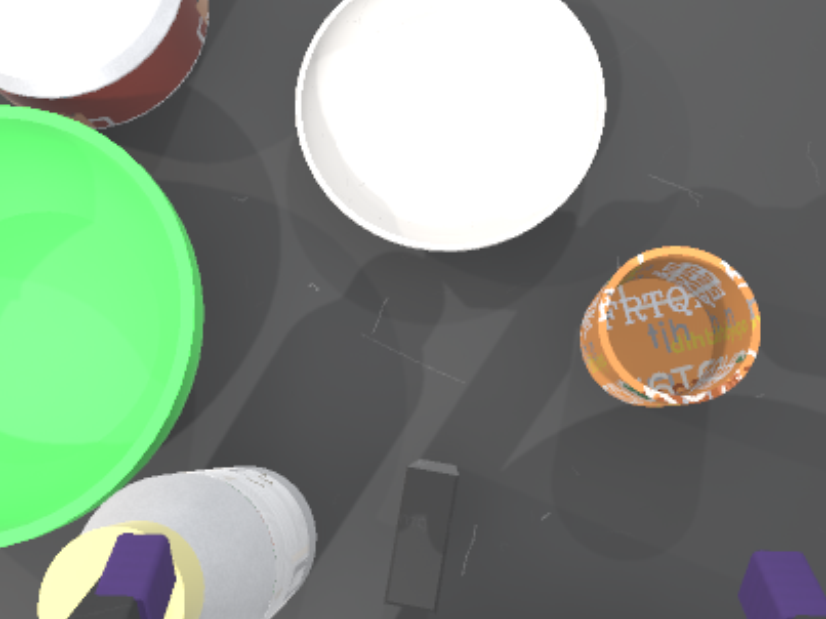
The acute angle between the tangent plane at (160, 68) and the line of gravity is 0 degrees.
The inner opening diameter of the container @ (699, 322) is 0.04 m.
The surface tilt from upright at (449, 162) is 90 degrees.
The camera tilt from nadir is 10 degrees.
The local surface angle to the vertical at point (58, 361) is 90 degrees.
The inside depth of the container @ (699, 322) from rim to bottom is 0.03 m.
